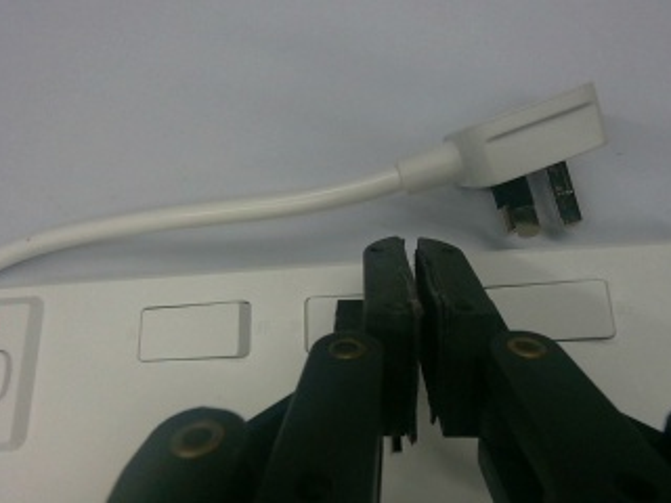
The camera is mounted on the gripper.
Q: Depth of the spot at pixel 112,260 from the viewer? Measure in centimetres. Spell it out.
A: Fifteen centimetres.
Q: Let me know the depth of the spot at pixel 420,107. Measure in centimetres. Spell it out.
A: Fifteen centimetres.
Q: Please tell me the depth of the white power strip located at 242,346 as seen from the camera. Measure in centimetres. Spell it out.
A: Eleven centimetres.
